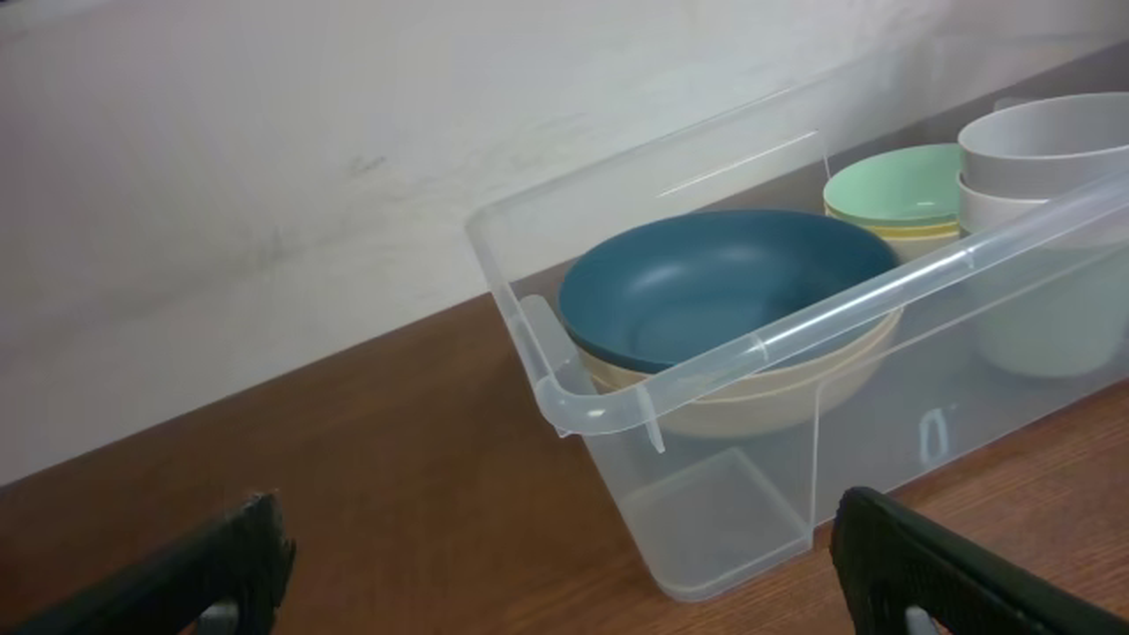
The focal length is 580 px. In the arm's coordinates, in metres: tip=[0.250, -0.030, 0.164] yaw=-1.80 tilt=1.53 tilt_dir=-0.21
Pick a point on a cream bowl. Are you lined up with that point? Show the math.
Cream bowl: at (775, 381)
Going straight down, the gripper lands: below the picture
Offset right in the picture ≈ 0.058 m
Offset up in the picture ≈ 0.098 m
Picture right, in the arm's axes = (cos(yaw), sin(yaw)) = (cos(-1.80), sin(-1.80)) = (-0.227, -0.974)
Picture up, in the arm's axes = (-sin(yaw), cos(yaw)) = (0.974, -0.227)
Move = offset right · picture right + offset up · picture up = 0.058 · (-0.227, -0.974) + 0.098 · (0.974, -0.227) = (0.082, -0.079) m
Goal = tip + move = (0.250, -0.030) + (0.082, -0.079) = (0.332, -0.109) m
Distance to move = √(0.082² + (-0.079)²) = 0.114 m
Lined up (within 0.02 m)? 0.114 ≥ 0.02, so no
